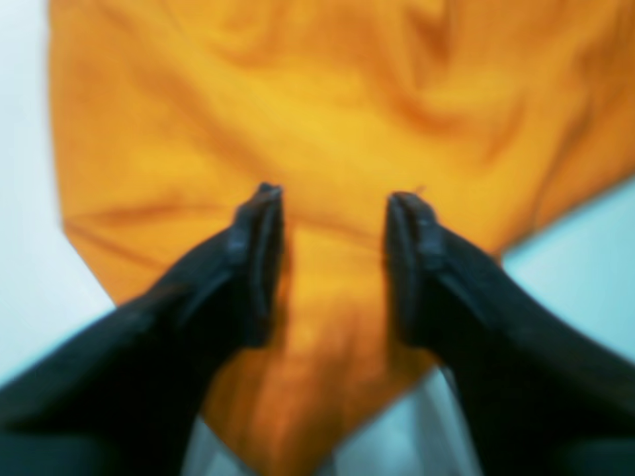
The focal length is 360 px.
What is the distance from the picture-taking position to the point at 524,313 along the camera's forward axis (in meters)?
0.06

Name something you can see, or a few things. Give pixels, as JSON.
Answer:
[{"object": "orange cloth", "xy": [331, 98]}]

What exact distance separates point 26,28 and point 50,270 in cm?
11.5

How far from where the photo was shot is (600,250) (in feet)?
0.59

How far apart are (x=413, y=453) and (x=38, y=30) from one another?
25.4 centimetres

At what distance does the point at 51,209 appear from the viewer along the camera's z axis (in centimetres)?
15.9

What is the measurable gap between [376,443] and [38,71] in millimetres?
222

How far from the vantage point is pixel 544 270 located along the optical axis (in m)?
0.17

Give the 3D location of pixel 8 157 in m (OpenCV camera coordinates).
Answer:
(-0.133, -0.035, 0.162)

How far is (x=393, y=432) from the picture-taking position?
148 millimetres

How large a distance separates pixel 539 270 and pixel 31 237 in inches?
9.16

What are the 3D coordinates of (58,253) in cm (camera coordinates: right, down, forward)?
(-10.8, 0.7, 15.6)

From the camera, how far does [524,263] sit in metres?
0.17

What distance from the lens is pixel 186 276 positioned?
7.8cm

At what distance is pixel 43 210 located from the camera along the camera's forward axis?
0.16 m
